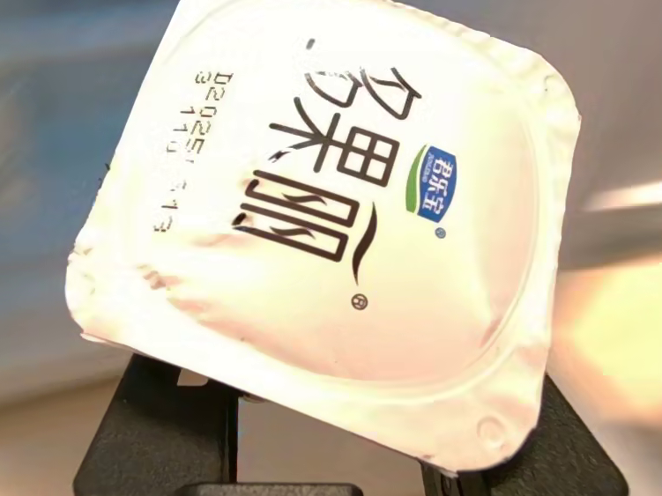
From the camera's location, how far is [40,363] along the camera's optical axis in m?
0.322

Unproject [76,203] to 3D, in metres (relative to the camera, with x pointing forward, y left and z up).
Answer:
(0.387, 0.179, 0.032)

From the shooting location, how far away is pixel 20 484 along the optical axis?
12.67 inches

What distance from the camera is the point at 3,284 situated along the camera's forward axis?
1.134 ft

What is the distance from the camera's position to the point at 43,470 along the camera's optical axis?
328 millimetres

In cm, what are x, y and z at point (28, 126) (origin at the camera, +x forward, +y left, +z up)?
(35.0, 19.5, 7.8)

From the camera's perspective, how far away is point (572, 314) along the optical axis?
447mm

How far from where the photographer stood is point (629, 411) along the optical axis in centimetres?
40.6

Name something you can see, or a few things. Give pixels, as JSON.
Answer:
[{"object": "cup", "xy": [317, 215]}]

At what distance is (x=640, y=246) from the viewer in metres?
0.481

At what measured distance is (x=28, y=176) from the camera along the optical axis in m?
0.369
